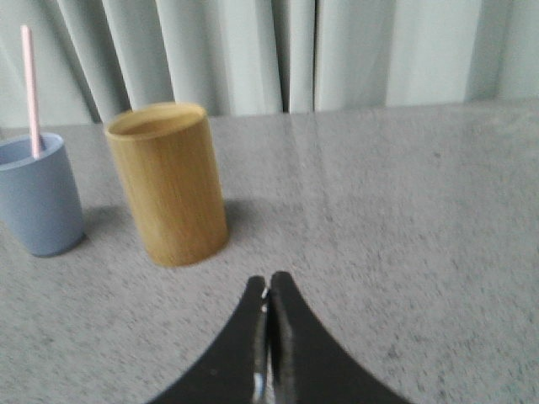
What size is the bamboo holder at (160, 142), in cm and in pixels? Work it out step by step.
True size ≈ 14.3 cm
Opposite edges: (152, 105), (187, 263)
Size in the image = √((187 − 152)² + (263 − 105)²) = 162 px
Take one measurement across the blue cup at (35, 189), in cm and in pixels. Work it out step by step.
True size ≈ 12.0 cm
Opposite edges: (27, 136), (47, 256)
Size in the image = √((47 − 27)² + (256 − 136)²) = 122 px
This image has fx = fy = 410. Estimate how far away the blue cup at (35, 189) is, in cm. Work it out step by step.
Distance = focal length × true size / size in the image = 410 × 12.0 / 122 = 40.3 cm
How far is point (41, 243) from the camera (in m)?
0.395
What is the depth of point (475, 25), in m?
0.596
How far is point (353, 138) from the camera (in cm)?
57.4
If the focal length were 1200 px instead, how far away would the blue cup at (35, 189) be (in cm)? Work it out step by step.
Distance = focal length × true size / size in the image = 1200 × 12.0 / 122 = 118.0 cm
